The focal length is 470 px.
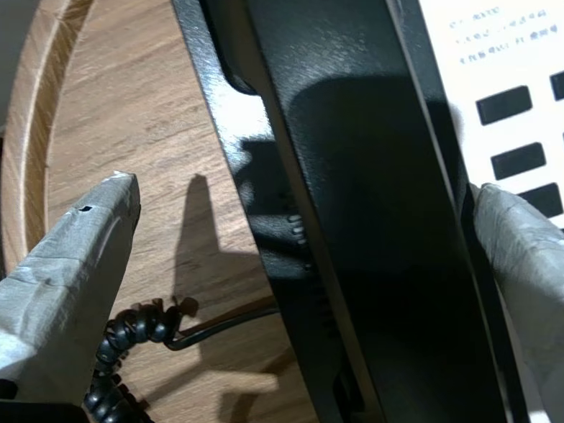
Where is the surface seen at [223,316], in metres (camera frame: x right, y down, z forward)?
(-0.025, 0.044, 0.193)

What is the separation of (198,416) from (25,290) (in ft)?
0.445

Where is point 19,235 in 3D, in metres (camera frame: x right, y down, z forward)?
(-0.108, 0.010, 0.187)

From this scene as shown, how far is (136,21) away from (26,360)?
0.159 metres

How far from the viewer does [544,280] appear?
9.8cm

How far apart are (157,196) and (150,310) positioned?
47 millimetres

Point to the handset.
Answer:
(378,252)

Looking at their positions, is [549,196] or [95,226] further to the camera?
[549,196]

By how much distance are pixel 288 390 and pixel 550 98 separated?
0.480 ft

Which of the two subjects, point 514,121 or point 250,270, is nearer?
point 514,121

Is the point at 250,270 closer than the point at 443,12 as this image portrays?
No

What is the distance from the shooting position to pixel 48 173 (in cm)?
19.1

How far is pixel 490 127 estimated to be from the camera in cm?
15.0

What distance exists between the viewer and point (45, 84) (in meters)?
0.185

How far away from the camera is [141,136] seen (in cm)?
19.1

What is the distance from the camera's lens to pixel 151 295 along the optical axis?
194 mm

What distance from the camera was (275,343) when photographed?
0.195 metres

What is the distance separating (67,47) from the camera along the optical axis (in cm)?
18.7
